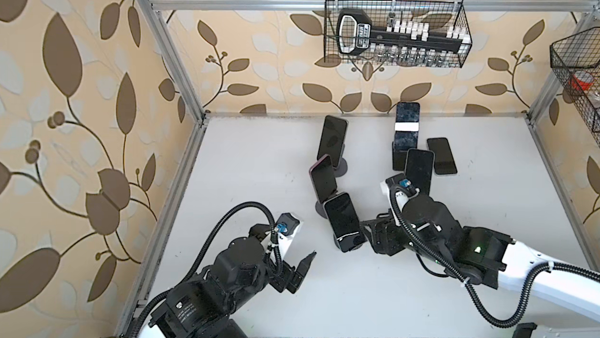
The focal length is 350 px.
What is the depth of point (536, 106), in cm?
120.7
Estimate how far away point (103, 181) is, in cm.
79.3
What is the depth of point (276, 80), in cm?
115.3
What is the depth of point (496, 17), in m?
0.983
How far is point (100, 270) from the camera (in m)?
0.783
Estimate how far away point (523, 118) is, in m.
1.233
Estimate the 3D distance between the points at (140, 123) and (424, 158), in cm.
75.0
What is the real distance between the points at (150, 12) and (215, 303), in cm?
80.2
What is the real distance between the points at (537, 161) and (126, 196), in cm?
118.9
